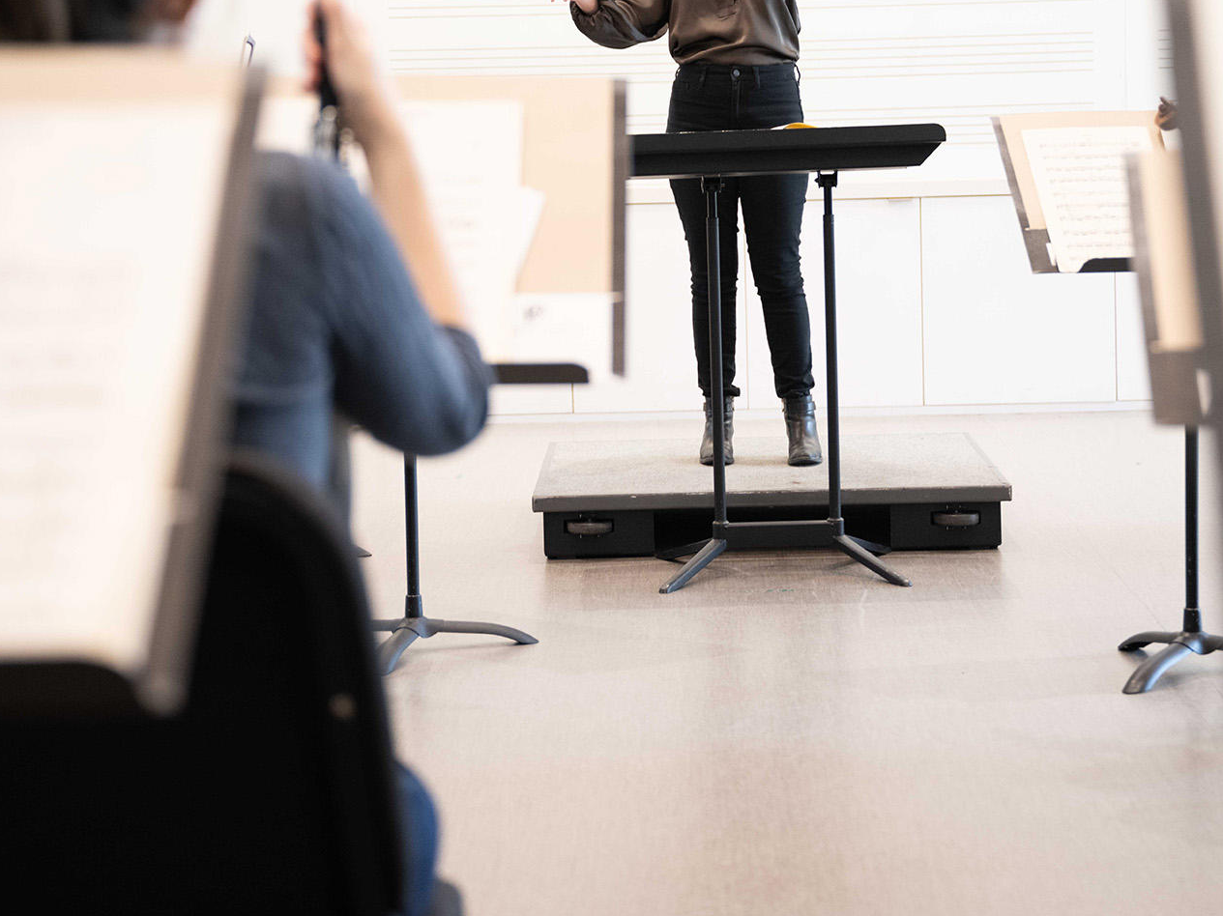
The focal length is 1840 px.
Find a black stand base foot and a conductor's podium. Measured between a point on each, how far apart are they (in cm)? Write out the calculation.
Black stand base foot: at (777, 543), depth ~ 472.3 cm
Conductor's podium: at (766, 493), depth ~ 476.8 cm
Offset across the image ~ 12.7 cm
Depth offset = 476.8 - 472.3 = 4.5 cm
Total distance = sqrt(offset across the image**2 + depth offset**2) = sqrt(12.7**2 + 4.5**2) = 13.5 cm
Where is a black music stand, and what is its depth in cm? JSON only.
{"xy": [773, 162], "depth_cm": 428.9}
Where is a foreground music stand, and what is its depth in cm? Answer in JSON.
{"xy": [1170, 394], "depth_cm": 332.1}
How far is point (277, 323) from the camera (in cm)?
205.5
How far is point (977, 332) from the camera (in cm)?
675.3
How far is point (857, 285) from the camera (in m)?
6.73
